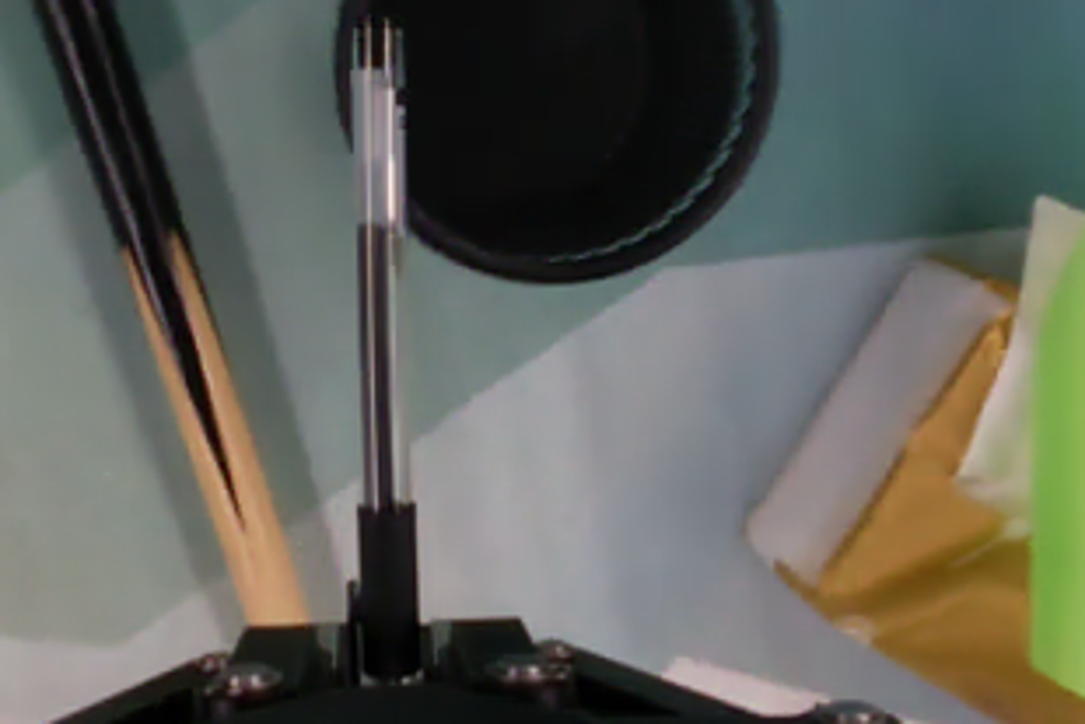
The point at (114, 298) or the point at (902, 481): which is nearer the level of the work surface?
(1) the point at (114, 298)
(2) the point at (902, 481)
(1)
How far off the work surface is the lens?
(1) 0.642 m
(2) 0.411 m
(2)
